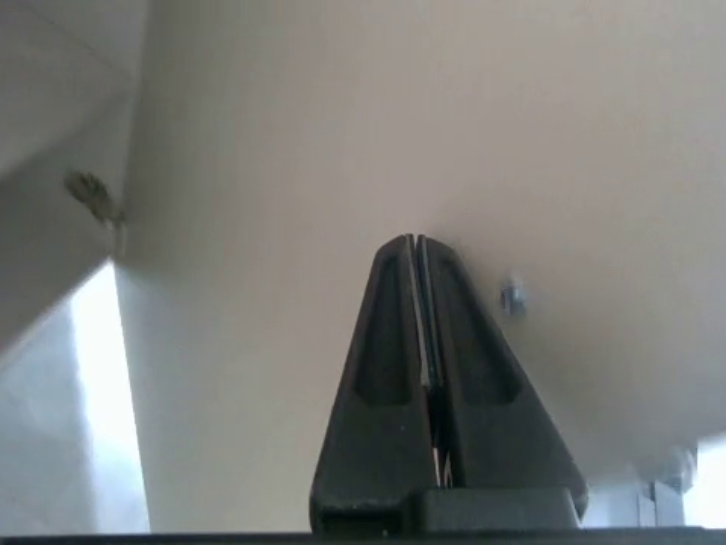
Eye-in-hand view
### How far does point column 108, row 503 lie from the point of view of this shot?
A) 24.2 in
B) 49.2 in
A

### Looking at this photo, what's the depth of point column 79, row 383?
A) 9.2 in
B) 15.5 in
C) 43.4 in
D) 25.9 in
D

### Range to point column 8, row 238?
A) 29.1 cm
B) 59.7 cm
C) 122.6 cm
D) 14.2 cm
B

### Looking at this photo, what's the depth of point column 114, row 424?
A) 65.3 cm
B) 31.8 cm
A

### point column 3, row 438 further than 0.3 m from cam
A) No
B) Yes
B

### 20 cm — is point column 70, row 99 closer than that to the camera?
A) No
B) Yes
A

